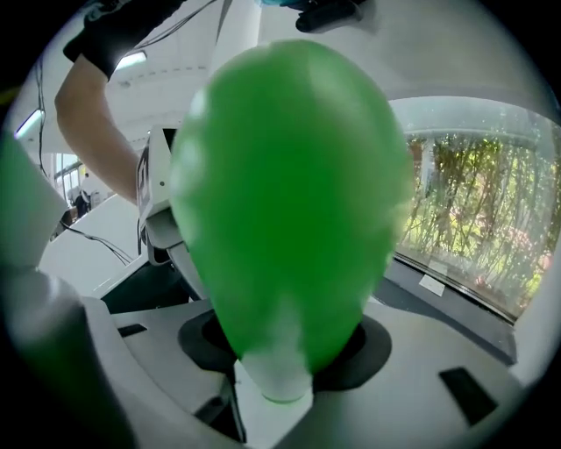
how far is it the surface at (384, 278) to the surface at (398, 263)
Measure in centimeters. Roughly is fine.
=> I'd say 6 centimeters.
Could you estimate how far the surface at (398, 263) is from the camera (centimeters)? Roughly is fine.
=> 19 centimeters.
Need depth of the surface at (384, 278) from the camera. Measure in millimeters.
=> I'd say 174 millimeters.
